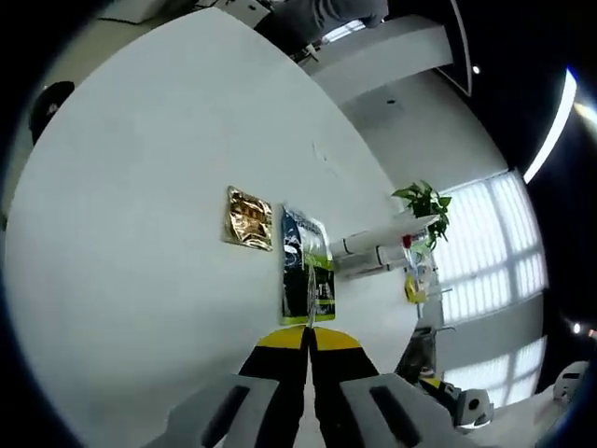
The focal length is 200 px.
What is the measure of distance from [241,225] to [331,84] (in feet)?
8.93

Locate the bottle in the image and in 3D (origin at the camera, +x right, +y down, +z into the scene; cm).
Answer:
(397, 257), at (13.8, 3.2, 27.9)

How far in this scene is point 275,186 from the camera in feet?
0.86

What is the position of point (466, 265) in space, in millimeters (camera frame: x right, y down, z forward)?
(2000, 364, 1860)

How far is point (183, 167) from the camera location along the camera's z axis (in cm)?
15.3

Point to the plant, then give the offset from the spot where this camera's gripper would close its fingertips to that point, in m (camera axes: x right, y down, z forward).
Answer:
(424, 201), offset (0.671, -0.251, 0.845)

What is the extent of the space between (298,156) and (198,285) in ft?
0.94

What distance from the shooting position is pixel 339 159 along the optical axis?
540mm

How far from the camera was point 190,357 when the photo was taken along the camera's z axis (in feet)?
0.37

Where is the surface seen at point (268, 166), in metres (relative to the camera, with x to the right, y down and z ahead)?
(-0.055, -0.098, 0.262)

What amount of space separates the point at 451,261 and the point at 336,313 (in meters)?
2.46

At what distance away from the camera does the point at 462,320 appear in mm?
1769

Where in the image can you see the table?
(140,187)

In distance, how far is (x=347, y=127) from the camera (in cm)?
84.6

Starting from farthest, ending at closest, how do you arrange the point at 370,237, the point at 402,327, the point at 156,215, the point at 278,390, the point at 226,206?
the point at 402,327 > the point at 370,237 > the point at 226,206 > the point at 156,215 > the point at 278,390

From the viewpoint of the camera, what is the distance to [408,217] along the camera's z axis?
1076 mm

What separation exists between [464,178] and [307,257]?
274.5 cm

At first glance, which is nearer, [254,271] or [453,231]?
[254,271]

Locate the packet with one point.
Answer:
[307, 266]

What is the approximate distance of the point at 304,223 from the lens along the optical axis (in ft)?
0.95

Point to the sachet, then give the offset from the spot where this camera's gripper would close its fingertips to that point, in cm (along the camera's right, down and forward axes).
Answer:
[249, 217], offset (-6.0, -7.1, 8.3)

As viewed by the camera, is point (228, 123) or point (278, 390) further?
point (228, 123)

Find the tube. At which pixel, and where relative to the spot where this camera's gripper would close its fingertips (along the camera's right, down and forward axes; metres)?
(382, 243), offset (0.114, -0.041, 0.152)
